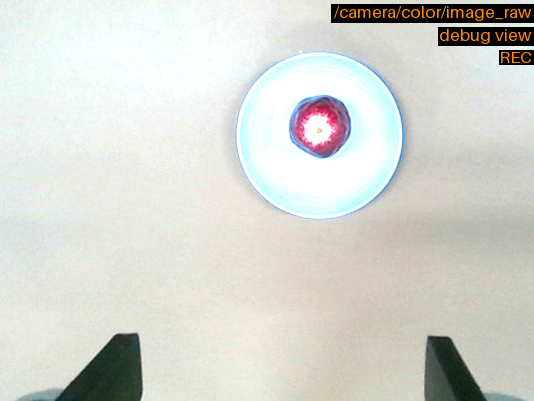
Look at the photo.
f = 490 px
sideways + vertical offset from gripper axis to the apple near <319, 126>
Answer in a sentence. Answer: Aiming the tool tip at the apple near <319, 126> without moving forward requires 1 inch to the right and 4 inches up.
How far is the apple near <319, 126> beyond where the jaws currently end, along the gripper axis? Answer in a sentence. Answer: In the pointing direction, the distance still to close between the jaws and the apple near <319, 126> is 14 inches.
